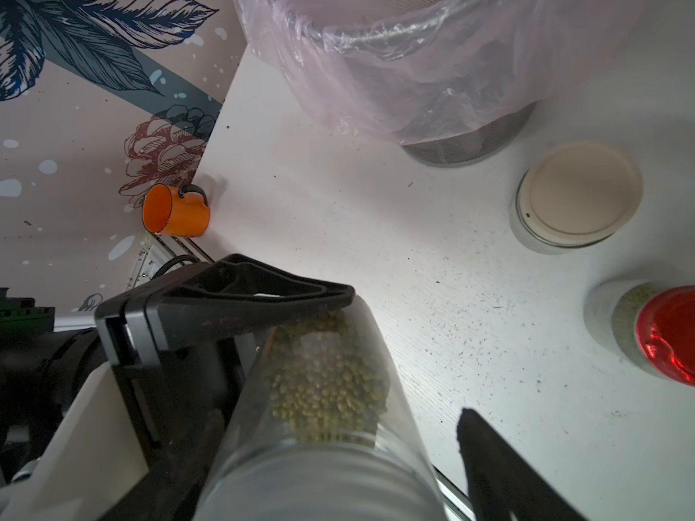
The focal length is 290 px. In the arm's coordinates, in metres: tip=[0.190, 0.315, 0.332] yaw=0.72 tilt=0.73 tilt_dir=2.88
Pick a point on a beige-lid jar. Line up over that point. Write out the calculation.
Beige-lid jar: at (579, 193)
Where the gripper would land: (451, 329)
Gap right in the image ~ 0.116 m
Gap up in the image ~ 0.117 m
Image right, in the arm's axes = (cos(yaw), sin(yaw)) = (cos(0.72), sin(0.72)) = (0.752, 0.659)
Image up, in the arm's axes = (-sin(yaw), cos(yaw)) = (-0.659, 0.752)
Move = gap right * image right + gap up * image up = 0.116 * (0.752, 0.659) + 0.117 * (-0.659, 0.752) = (0.010, 0.164) m
Target = tip + move = (0.190, 0.315) + (0.010, 0.164) = (0.200, 0.479) m
Distance to move = sqrt(0.010**2 + 0.164**2) = 0.164 m
Already lined up (within 0.02 m)? 0.164 >= 0.02, so no
